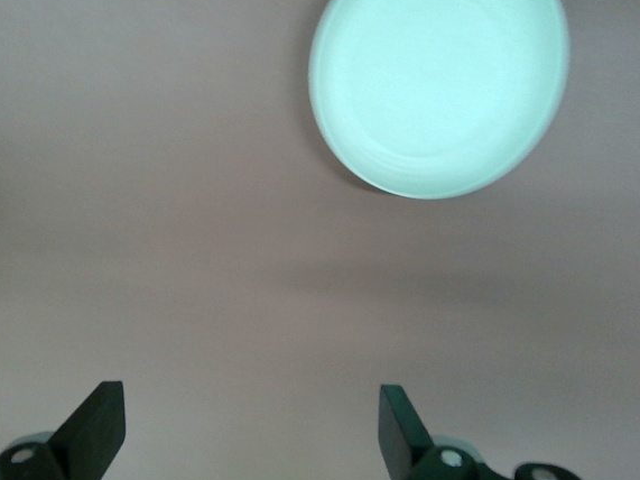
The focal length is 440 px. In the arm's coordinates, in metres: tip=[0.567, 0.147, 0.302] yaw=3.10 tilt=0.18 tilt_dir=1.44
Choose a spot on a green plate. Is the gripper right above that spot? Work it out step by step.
Green plate: at (438, 77)
Spot straight below the gripper: (275, 208)
Offset right in the picture ≈ 0.157 m
Offset up in the picture ≈ 0.127 m
Picture right, in the arm's axes = (cos(yaw), sin(yaw)) = (cos(3.10), sin(3.10)) = (-0.999, 0.042)
Picture up, in the arm's axes = (-sin(yaw), cos(yaw)) = (-0.042, -0.999)
Move = offset right × picture right + offset up × picture up = 0.157 × (-0.999, 0.042) + 0.127 × (-0.042, -0.999) = (-0.162, -0.120) m
Goal = tip + move = (0.567, 0.147) + (-0.162, -0.120) = (0.405, 0.027) m
Length of the move = √((-0.162)² + (-0.120)²) = 0.202 m
Lined up (within 0.02 m)? 0.202 ≥ 0.02, so no
